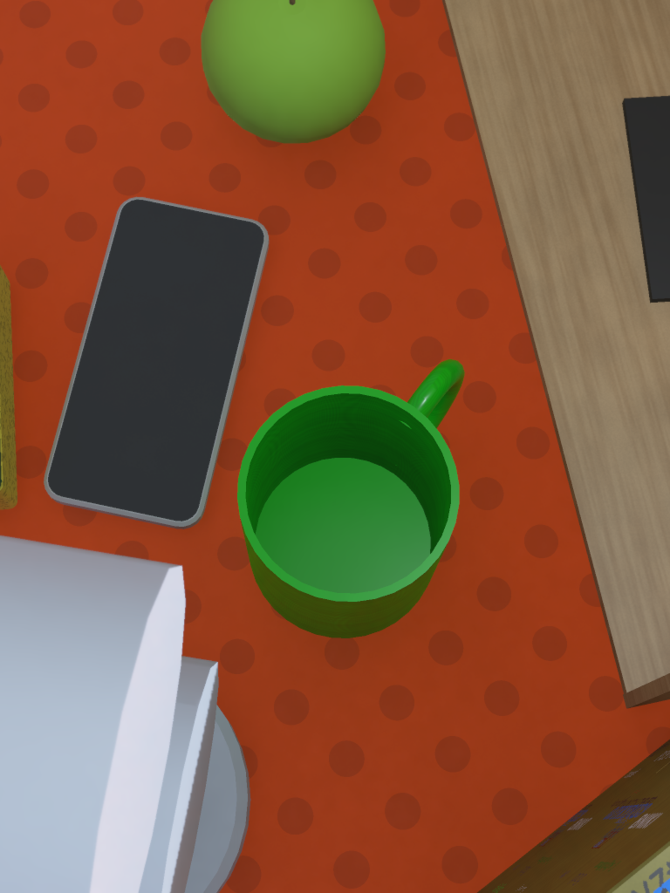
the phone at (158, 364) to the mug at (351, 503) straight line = 10.4 cm
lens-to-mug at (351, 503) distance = 61.5 cm
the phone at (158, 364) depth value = 62.5 cm
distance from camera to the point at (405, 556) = 60.9 cm
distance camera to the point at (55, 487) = 61.0 cm
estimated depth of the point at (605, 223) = 64.9 cm
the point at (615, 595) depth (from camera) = 60.4 cm
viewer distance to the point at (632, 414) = 62.5 cm
